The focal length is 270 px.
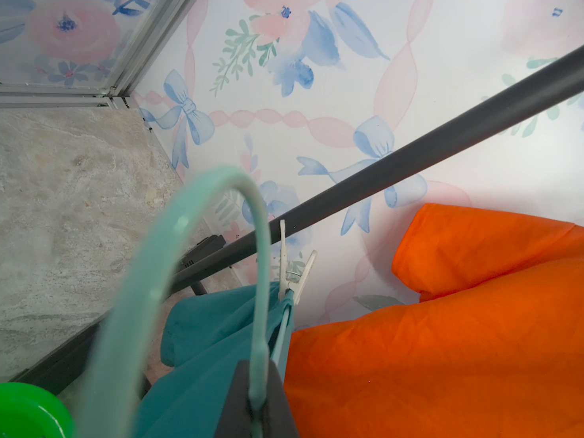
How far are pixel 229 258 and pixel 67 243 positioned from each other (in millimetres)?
243

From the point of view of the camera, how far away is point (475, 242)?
376mm

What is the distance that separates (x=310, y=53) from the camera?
0.422 m

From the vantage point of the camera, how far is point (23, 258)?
0.935ft

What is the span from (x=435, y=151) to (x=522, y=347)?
239 mm

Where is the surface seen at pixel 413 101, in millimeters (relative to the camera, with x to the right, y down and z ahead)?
(170, -158, 409)

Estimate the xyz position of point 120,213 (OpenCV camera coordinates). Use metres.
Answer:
(-0.288, -0.009, 0.409)

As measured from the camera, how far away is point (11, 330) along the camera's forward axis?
0.254m

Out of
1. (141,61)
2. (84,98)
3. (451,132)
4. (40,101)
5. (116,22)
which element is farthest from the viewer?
(141,61)

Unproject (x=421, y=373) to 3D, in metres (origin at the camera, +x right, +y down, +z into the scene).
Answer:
(0.150, 0.171, 0.337)

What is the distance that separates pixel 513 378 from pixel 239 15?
569 mm

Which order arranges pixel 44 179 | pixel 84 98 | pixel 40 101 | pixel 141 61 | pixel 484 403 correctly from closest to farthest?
pixel 484 403 → pixel 44 179 → pixel 40 101 → pixel 84 98 → pixel 141 61

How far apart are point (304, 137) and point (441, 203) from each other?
0.777 ft

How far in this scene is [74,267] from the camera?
0.328 meters

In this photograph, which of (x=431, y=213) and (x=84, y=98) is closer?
(x=431, y=213)

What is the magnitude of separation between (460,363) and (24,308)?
1.657ft

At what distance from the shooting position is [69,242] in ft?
1.089

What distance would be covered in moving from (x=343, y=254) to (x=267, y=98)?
301mm

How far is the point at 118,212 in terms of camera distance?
0.407m

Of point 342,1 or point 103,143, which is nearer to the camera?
point 342,1

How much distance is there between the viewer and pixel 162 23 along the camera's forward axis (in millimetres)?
439

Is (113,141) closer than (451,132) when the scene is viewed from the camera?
No

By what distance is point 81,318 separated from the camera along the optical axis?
0.313 meters
